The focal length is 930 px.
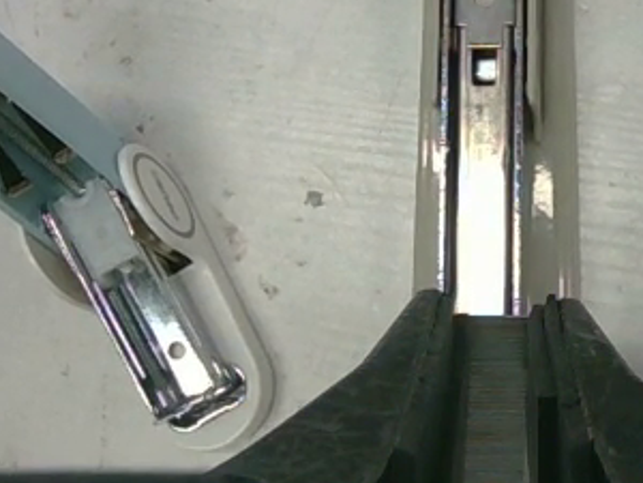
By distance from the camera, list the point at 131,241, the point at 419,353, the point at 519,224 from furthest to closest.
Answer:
1. the point at 131,241
2. the point at 519,224
3. the point at 419,353

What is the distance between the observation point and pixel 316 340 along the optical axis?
0.21 meters

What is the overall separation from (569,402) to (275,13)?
148 mm

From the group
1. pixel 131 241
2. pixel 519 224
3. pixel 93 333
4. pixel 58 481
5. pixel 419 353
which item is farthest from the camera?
pixel 93 333

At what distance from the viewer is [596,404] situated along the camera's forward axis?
0.306 ft

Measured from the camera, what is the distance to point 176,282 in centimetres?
21.1

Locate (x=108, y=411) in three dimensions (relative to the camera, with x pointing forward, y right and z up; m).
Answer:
(0.226, -0.046, -0.038)

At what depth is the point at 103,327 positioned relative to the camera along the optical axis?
0.23 meters

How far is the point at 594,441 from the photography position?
0.08 metres

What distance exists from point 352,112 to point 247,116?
25 mm

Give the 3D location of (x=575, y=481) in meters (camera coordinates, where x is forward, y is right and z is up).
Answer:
(0.080, 0.022, -0.021)

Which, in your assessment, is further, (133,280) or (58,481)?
(133,280)

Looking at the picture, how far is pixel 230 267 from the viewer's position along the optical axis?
0.721 ft

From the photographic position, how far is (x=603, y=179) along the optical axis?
196 millimetres

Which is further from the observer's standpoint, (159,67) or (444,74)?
(159,67)

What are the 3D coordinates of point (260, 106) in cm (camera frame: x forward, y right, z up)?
(22.0, -1.3, 3.1)

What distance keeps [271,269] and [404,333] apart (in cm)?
9.7

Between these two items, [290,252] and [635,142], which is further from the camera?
[290,252]

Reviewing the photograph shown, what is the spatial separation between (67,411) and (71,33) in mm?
88

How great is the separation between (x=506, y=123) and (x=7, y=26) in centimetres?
13.1

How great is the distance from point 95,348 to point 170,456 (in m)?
0.03

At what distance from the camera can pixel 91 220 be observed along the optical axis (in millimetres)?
206

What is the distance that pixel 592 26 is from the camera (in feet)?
0.65
